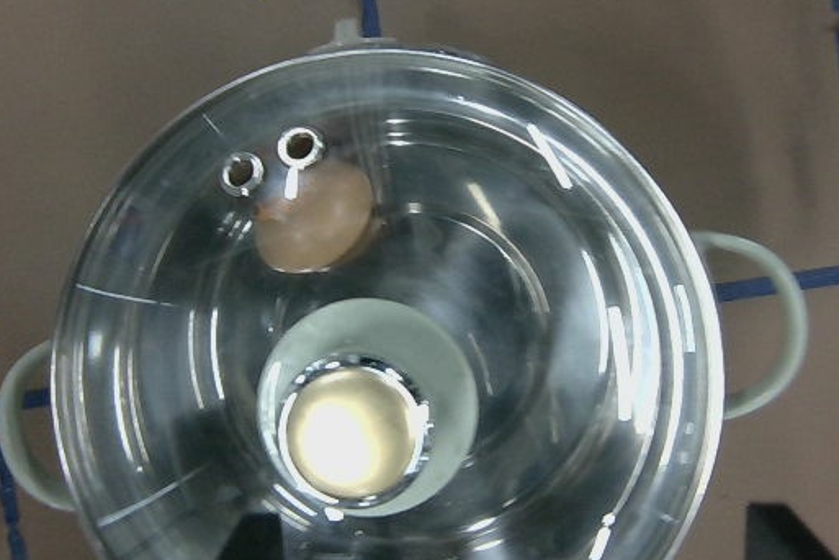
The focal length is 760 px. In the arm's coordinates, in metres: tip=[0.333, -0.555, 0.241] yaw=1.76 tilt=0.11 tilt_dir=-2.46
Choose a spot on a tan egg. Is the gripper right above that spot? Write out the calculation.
Tan egg: pixel (305, 233)
Spot straight below the gripper: (500, 374)
Offset right in the picture ≈ -0.085 m
Offset up in the picture ≈ 0.067 m
Picture right, in the arm's axes = (cos(yaw), sin(yaw)) = (cos(1.76), sin(1.76)) = (-0.188, 0.982)
Picture up, in the arm's axes = (-sin(yaw), cos(yaw)) = (-0.982, -0.188)
Move = offset right · picture right + offset up · picture up = -0.085 · (-0.188, 0.982) + 0.067 · (-0.982, -0.188) = (-0.050, -0.096) m
New position = tip + move = (0.333, -0.555) + (-0.050, -0.096) = (0.283, -0.651) m
Distance to move = √((-0.050)² + (-0.096)²) = 0.108 m
Lined up (within 0.02 m)? 0.108 ≥ 0.02, so no
